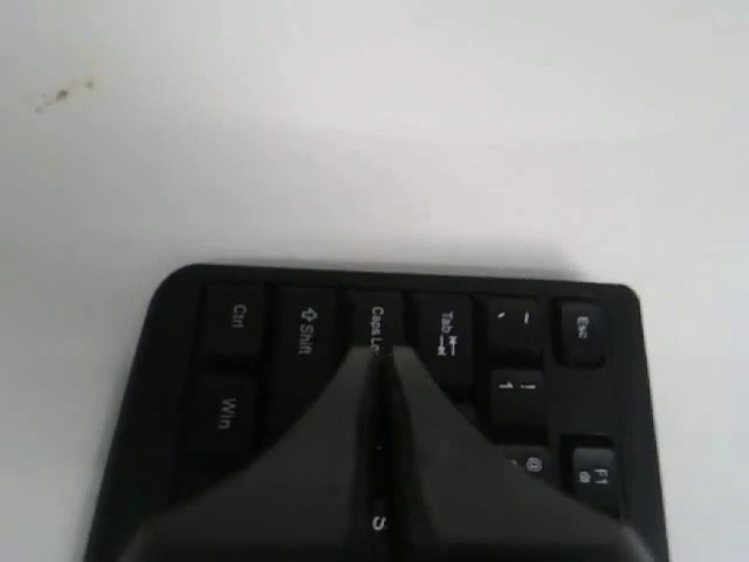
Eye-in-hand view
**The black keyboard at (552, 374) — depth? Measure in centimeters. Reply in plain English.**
It's roughly 15.6cm from the lens.

